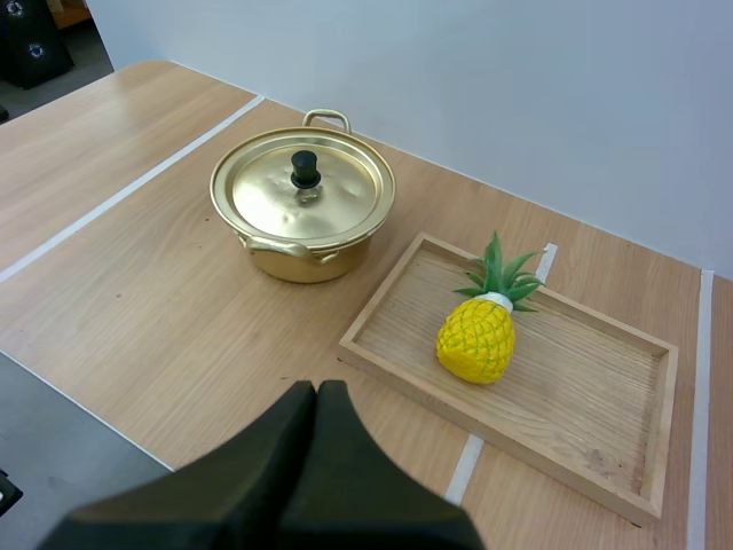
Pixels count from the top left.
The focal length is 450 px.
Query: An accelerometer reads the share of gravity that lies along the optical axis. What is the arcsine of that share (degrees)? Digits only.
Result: 50
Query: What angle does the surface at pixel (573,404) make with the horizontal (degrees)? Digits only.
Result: 0
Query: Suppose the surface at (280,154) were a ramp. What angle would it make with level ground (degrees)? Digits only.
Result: 10
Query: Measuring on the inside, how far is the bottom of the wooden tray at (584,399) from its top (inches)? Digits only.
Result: 0.6
